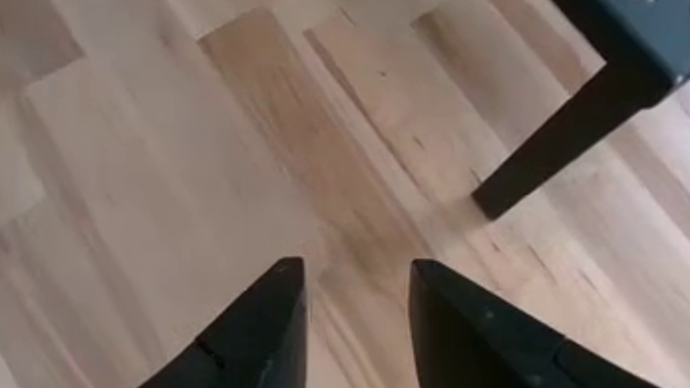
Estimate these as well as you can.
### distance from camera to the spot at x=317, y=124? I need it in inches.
~11.3 inches.

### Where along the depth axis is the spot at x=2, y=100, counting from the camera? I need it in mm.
~268 millimeters.

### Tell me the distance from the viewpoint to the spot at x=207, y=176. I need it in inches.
~10.7 inches.

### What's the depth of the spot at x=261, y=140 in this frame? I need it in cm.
~28.1 centimeters.

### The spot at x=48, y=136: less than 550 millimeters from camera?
Yep.

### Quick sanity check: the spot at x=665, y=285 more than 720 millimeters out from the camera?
Nope.

